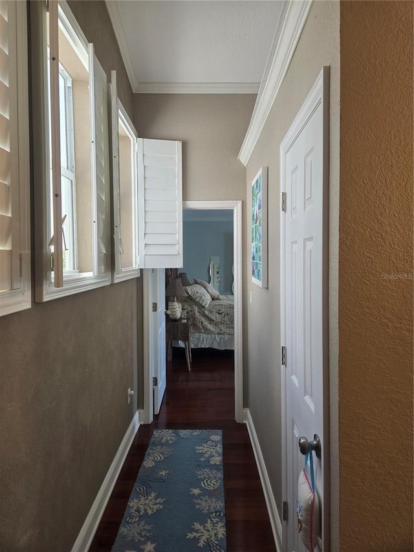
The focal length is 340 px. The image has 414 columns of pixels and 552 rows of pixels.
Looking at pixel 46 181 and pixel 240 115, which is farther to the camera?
pixel 240 115

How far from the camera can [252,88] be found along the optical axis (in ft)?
9.92

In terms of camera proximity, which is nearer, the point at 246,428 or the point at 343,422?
the point at 343,422

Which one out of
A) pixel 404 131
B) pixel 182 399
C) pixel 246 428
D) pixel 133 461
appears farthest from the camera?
pixel 182 399

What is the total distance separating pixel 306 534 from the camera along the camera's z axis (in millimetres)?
1051

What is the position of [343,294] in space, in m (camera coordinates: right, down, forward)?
(0.36, 0.05, 0.91)

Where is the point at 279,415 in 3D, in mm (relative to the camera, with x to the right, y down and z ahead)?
(377, 724, 1766)

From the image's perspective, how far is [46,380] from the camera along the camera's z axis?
1.29 meters

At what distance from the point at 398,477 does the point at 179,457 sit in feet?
6.53

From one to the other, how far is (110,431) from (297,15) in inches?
94.0

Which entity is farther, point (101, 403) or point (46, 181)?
point (101, 403)

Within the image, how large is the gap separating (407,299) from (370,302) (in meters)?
0.10

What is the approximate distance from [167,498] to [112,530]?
38 centimetres

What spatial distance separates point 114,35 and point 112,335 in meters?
1.98

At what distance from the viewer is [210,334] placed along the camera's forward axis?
4.91 m

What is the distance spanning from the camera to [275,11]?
214 cm

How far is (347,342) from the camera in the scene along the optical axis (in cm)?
91

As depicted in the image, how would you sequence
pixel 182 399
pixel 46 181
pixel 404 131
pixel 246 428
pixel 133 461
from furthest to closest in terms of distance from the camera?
pixel 182 399 → pixel 246 428 → pixel 133 461 → pixel 46 181 → pixel 404 131

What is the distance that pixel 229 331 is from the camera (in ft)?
16.1

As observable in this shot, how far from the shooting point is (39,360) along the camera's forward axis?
1236mm

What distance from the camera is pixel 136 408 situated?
3.05 metres

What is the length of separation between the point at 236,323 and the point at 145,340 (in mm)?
843

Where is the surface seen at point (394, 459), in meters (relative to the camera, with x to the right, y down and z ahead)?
(0.51, 0.50, 0.92)
